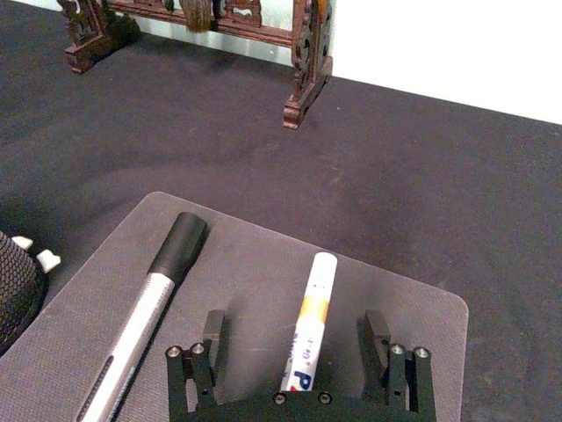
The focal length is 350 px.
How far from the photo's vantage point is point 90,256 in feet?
0.743

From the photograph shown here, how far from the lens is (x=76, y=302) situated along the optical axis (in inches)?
8.07

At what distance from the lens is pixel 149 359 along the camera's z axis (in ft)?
0.601

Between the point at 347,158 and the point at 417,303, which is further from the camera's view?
the point at 347,158

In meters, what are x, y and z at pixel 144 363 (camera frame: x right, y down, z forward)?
(-0.071, 0.081, 0.182)

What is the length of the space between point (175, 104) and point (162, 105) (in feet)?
0.042

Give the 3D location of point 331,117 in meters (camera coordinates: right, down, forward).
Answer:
(0.048, -0.086, 0.316)

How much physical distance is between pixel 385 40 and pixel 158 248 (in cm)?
26.7

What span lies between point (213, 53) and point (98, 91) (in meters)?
0.131

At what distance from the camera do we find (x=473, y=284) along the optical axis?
0.684 feet

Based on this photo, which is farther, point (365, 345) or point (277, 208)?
point (277, 208)

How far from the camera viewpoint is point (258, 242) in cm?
23.0

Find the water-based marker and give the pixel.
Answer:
(313, 298)

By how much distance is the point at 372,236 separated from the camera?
232 millimetres

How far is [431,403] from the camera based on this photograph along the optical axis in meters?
0.117

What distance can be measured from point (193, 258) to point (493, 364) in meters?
0.179

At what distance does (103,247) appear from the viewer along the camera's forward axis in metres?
0.230

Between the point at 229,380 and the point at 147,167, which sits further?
the point at 147,167
